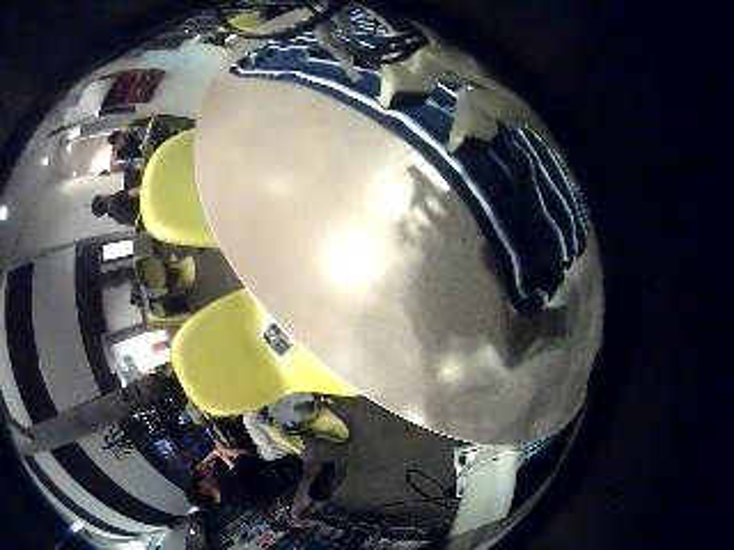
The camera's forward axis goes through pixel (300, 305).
<question>Report the depth value at point [322, 413]. Reply in plain English.</question>
<answer>1.212 m.</answer>
<question>Which is farther away in this picture, point [235, 381] or point [331, 191]? Reply in plain English.</question>
<answer>Probably point [235, 381].</answer>
<question>What depth does the camera see point [152, 248] at? Reply in plain English.</question>
<answer>3.514 m.</answer>
<question>In this picture, how far from the camera is point [164, 239]? Reply in plain English.</question>
<answer>Looks like 0.338 m.</answer>
